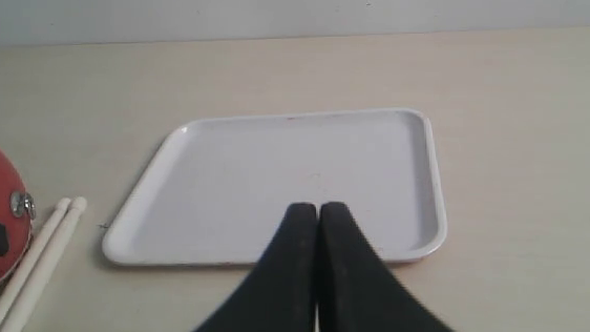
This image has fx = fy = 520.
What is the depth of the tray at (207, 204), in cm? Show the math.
True span ≈ 26.2 cm
Edge pixels: (133, 189), (439, 184)
Apparent span = √((439 − 133)² + (189 − 184)²) = 306 px
Depth = focal length × true span / apparent span = 520 × 26.2 / 306 = 44.5 cm
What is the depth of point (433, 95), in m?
0.55
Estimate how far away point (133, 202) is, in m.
0.44
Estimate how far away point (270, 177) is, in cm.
45.6
